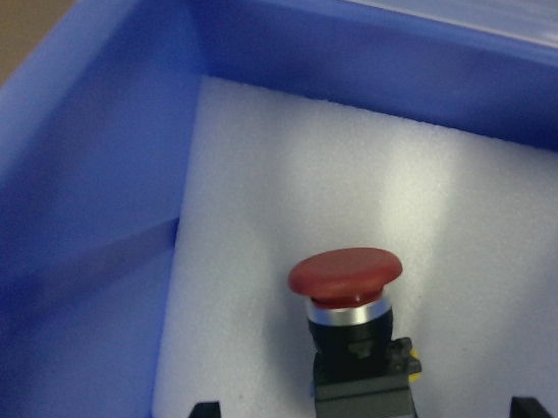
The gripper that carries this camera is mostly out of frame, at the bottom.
The gap from the gripper tips to the red button is around 4.7 cm.
